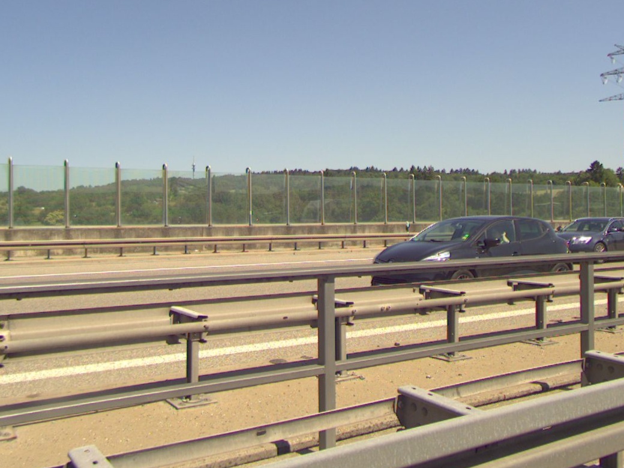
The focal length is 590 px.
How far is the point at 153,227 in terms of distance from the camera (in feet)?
78.0

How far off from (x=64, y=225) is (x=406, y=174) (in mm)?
18184

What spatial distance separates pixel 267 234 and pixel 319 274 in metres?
11.3

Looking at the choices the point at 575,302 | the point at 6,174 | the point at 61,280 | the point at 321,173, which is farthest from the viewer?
the point at 321,173

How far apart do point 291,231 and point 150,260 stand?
7.99 meters

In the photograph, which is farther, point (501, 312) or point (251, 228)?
point (251, 228)

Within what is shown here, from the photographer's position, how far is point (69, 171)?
71.7 ft

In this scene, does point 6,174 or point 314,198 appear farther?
point 314,198

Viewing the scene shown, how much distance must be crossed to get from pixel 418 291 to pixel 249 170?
69.2 feet

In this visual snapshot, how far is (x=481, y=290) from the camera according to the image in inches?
232

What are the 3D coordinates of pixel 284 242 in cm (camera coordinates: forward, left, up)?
(2743, 132, -37)

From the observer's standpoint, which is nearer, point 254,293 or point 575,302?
point 575,302

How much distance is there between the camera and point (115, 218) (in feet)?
75.4

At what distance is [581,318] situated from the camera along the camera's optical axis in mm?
7824

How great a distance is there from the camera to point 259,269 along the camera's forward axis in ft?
52.2

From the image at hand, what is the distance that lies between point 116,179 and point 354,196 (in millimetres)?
12067

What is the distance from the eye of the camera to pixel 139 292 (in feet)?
36.5

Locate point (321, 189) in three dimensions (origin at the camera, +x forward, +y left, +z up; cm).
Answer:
(2874, -43, 207)

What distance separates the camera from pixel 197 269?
1583cm

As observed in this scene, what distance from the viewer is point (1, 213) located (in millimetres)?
20560

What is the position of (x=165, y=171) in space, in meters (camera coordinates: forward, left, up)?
(24.04, 6.09, 2.47)

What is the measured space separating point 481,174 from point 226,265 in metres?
22.8

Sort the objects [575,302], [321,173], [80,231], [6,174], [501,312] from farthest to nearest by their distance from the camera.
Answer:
[321,173] → [80,231] → [6,174] → [575,302] → [501,312]
